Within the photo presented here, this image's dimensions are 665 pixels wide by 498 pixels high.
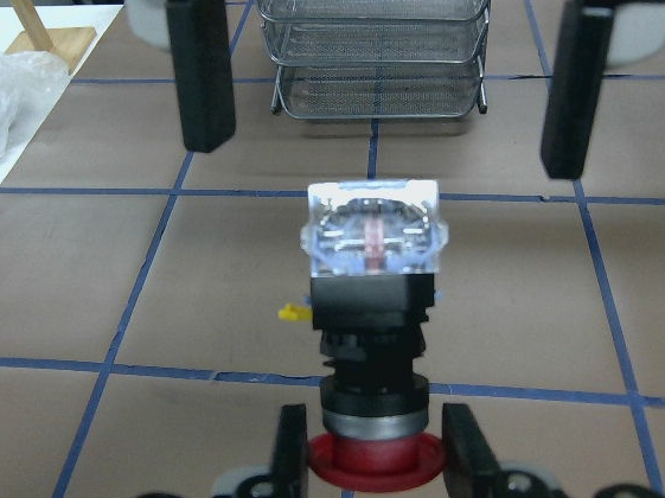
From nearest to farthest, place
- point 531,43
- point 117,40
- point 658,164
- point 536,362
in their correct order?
point 536,362 → point 658,164 → point 531,43 → point 117,40

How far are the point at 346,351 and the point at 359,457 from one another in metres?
0.026

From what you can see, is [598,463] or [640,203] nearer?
[598,463]

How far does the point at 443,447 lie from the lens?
151 millimetres

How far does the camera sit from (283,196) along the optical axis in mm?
653

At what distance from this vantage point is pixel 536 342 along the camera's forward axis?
0.511m

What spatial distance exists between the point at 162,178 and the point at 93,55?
0.347 m

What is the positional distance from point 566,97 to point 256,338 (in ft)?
1.431

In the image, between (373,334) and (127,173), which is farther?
(127,173)

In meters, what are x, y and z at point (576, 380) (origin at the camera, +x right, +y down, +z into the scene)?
(0.214, 0.115, 0.485)

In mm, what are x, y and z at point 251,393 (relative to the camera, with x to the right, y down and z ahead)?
(-73, 130, 498)

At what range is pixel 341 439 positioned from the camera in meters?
0.139

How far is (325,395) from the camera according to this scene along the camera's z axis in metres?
0.144

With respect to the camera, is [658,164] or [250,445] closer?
[250,445]

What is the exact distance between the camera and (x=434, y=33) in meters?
0.693

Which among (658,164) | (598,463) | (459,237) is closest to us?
(598,463)

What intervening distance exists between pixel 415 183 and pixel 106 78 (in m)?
0.827

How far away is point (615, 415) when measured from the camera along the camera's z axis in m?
0.463

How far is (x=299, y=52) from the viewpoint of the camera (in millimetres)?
698

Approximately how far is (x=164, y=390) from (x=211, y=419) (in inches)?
2.19

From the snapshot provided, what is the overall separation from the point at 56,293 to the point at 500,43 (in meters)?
0.699

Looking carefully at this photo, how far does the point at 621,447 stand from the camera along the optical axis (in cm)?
44.7

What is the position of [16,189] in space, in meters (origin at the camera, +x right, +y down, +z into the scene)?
(-0.400, -0.076, 0.692)
